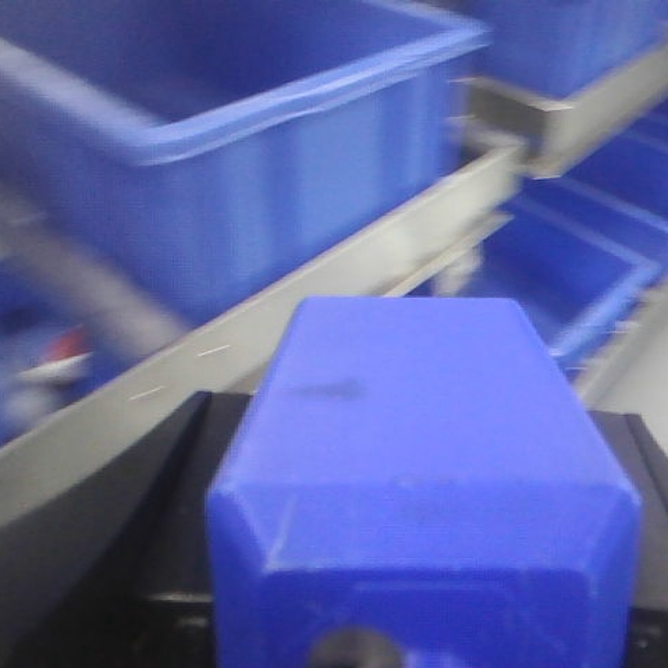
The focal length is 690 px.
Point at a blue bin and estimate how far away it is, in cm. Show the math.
Pixel: (418, 466)
Opposite edges: (213, 482), (628, 482)
Size in the image = 628 - 213 = 415 px
True size ~ 4.4 cm
Distance from the camera = focal length * true size / size in the image = 690 * 4.4 / 415 = 7.3 cm
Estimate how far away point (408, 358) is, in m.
0.104
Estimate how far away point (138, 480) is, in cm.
9.0
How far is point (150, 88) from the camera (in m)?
0.852
